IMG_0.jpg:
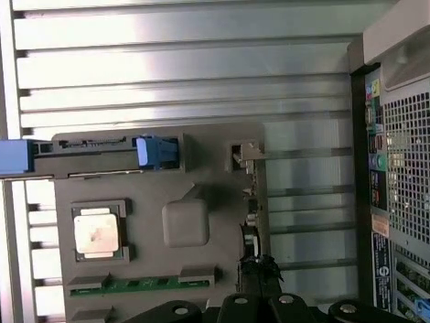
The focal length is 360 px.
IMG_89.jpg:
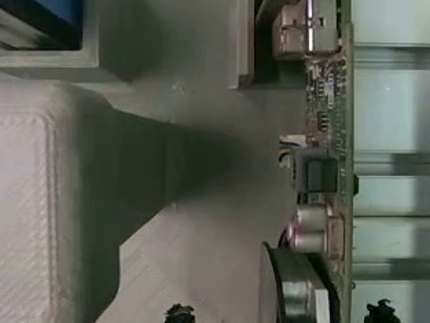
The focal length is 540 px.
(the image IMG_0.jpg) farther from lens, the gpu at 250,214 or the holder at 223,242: holder
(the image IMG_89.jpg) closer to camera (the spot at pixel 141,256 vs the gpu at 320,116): gpu at 320,116
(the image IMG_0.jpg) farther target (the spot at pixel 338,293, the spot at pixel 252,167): spot at pixel 338,293
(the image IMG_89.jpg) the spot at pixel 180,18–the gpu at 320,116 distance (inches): 3
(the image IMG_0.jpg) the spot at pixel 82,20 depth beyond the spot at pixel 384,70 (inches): 3
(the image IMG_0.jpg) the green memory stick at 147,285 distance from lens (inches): 14
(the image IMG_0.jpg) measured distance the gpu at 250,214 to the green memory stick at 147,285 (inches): 5
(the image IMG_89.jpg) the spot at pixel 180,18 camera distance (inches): 8
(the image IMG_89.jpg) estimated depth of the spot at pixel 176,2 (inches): 8
